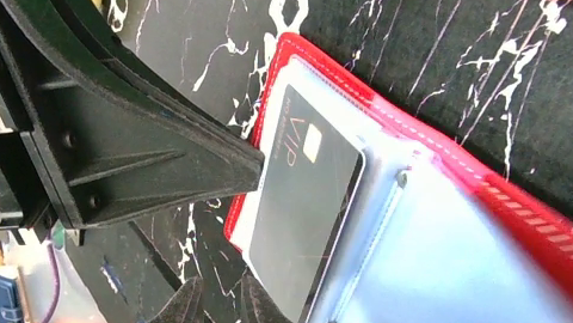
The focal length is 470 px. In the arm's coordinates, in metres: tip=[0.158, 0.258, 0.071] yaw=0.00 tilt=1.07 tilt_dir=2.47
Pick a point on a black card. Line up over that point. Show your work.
Black card: at (314, 166)
Where the gripper would land: (317, 261)
Offset right in the image ~ -0.004 m
Offset up in the image ~ 0.034 m
Image right, in the arm's axes = (cos(yaw), sin(yaw)) = (cos(0.00), sin(0.00)) = (1.000, 0.000)
Image up, in the arm's axes = (-sin(yaw), cos(yaw)) = (0.000, 1.000)
Move = offset right * image right + offset up * image up = -0.004 * (1.000, 0.000) + 0.034 * (0.000, 1.000) = (-0.004, 0.034) m
Target = tip + move = (0.158, 0.258) + (-0.004, 0.034) = (0.154, 0.292) m
Distance to move = sqrt((-0.004)**2 + 0.034**2) = 0.034 m
Lined up to begin with (within 0.02 m)? 0.034 >= 0.02, so no
